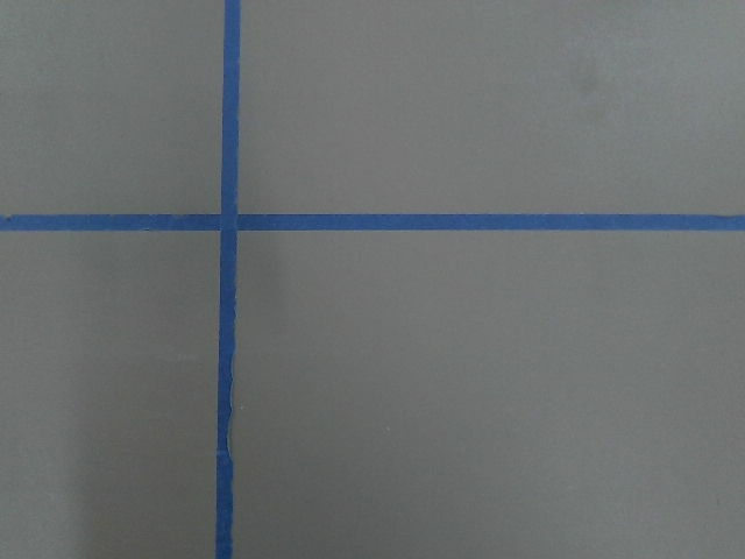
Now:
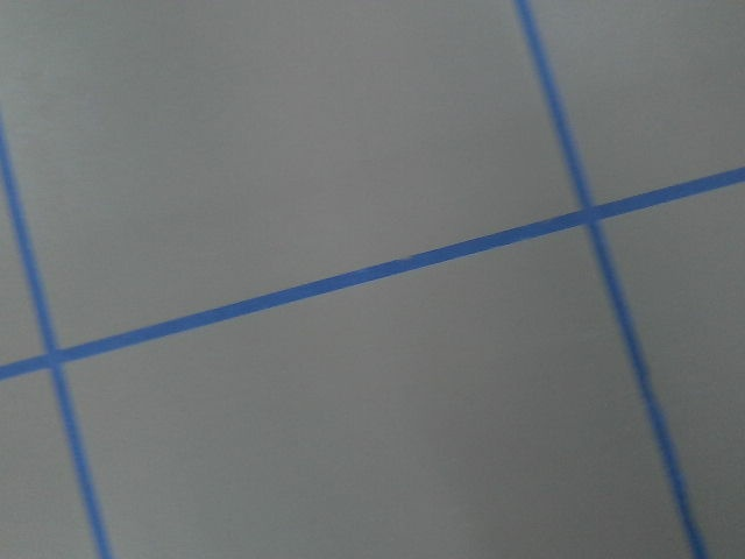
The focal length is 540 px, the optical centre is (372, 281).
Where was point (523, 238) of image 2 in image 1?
[67, 222]
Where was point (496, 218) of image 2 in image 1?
[44, 191]
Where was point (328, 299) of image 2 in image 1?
out of view
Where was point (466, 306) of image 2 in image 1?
out of view
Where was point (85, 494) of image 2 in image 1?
out of view
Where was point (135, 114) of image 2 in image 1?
out of view
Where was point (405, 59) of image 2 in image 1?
out of view
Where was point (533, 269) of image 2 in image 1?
[66, 261]
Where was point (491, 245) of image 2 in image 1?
[29, 219]
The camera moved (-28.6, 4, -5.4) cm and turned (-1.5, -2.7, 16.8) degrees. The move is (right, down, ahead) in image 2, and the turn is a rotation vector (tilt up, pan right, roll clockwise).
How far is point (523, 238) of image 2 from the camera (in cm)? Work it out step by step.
In image 1: (67, 222)
Lens distortion: small
Without the rotation = (67, 222) rotated by (1.5, 2.7, -16.8) degrees = (93, 294)
Disparity in x = 93 - 523 = -430 px
Pixels from centre = 93 - 372 = -279 px
Depth = (focal length × move right - pixels from centre × move ahead) / disparity = (540 × (-28.6) - (-279) × (-5.4)) / (-430) = (-15444 - 1506.6) / (-430) = -16950.6 / (-430) = 39.4 cm
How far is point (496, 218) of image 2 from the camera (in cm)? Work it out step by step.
In image 1: (44, 191)
Lens distortion: small
Without the rotation = (44, 191) rotated by (1.5, 2.7, -16.8) degrees = (63, 272)
Disparity in x = 63 - 496 = -433 px
Pixels from centre = 63 - 372 = -309 px
Depth = (focal length × move right - pixels from centre × move ahead) / disparity = (540 × (-28.6) - (-309) × (-5.4)) / (-433) = (-15444 - 1668.6) / (-433) = -17112.6 / (-433) = 39.5 cm
